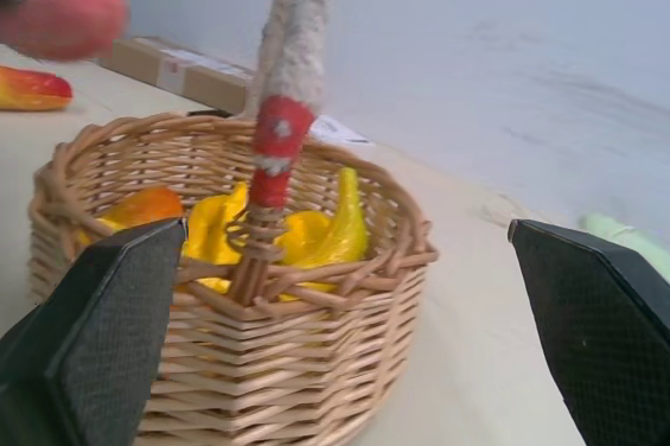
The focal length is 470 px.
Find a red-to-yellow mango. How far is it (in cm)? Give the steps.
Location: (8, 85)
Edge pixels: (6, 110), (10, 67)
Apparent size = √((10 - 6)² + (110 - 67)²) = 43 px
Real size ≈ 4.4 cm
Distance from the camera = focal length × real size / apparent size = 470 × 4.4 / 43 = 48.1 cm
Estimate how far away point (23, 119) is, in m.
0.489
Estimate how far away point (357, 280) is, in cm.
16.9
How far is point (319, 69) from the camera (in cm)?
14.7
